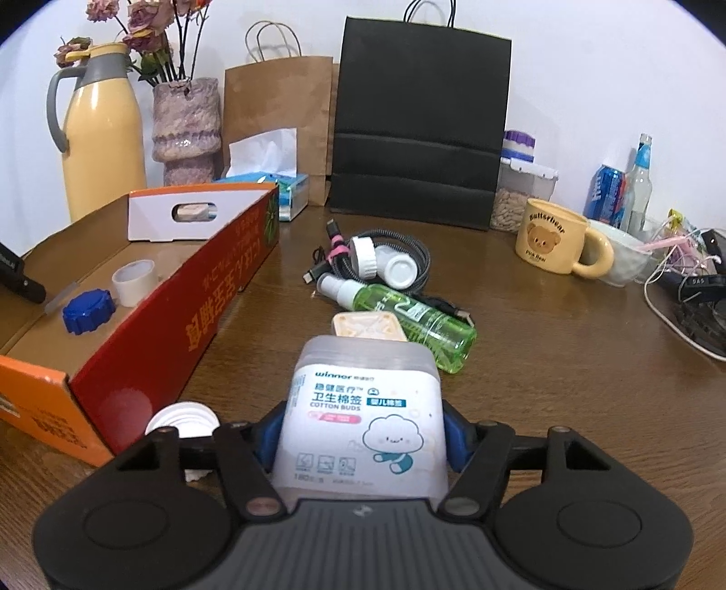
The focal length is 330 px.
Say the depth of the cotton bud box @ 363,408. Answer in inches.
About 4 in.
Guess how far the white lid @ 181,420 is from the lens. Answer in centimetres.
About 15 cm.
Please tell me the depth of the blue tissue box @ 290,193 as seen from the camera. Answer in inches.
About 17 in.
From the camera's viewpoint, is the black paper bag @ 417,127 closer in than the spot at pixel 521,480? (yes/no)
No.
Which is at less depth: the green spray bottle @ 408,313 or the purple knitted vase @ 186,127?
The green spray bottle.
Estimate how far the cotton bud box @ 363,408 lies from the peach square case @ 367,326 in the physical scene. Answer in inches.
About 4 in.
